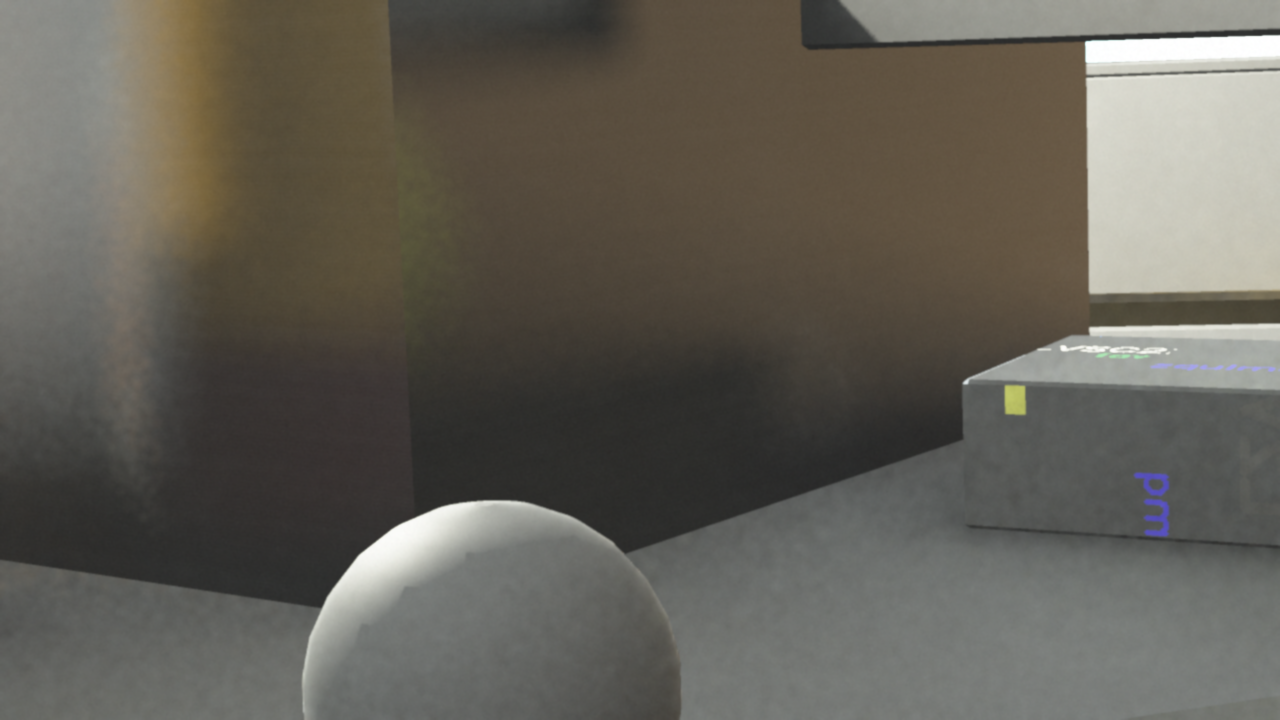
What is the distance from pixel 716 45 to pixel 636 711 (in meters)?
0.221

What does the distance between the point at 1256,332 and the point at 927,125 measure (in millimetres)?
854

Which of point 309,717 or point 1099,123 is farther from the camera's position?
point 1099,123

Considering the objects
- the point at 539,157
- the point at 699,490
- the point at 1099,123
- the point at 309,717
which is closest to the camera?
the point at 309,717

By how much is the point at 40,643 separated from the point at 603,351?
0.111 meters

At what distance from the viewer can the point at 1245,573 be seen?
0.394m

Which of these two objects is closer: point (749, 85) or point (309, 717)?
point (309, 717)

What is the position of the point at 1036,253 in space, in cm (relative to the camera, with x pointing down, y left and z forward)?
(-2.6, -9.6, 56.1)

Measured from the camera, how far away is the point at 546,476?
40.7cm

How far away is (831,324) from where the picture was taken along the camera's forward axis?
48.4 cm

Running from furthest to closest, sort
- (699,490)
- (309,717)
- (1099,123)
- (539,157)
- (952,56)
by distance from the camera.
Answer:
(1099,123) > (952,56) > (699,490) > (539,157) > (309,717)

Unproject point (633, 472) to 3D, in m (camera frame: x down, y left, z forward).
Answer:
(0.021, 0.001, 0.429)

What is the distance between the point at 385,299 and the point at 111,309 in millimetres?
66

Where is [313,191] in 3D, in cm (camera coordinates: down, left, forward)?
(-2.8, 5.4, 38.3)

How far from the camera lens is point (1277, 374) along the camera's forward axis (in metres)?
0.425

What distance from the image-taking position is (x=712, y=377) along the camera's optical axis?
448mm

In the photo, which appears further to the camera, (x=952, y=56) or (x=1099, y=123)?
(x=1099, y=123)

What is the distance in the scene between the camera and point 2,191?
42.9 cm

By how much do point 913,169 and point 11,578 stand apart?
0.695 ft

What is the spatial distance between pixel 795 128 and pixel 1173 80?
990 millimetres

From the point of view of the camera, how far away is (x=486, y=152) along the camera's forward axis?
389 mm

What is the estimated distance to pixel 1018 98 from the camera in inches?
21.61

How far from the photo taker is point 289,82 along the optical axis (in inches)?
15.06
